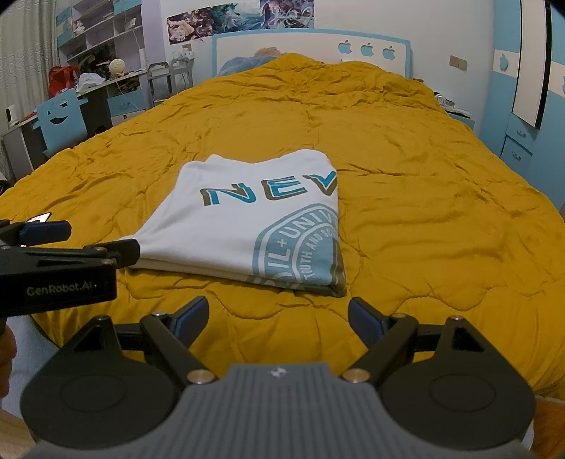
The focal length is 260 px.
farther from camera: the spot at pixel (185, 175) than the spot at pixel (439, 165)? Answer yes or no. -> no
farther from camera: the spot at pixel (206, 218) than the spot at pixel (260, 329)? Answer yes or no. -> yes
farther from camera: the spot at pixel (406, 89) than the spot at pixel (181, 275)? Answer yes or no. -> yes
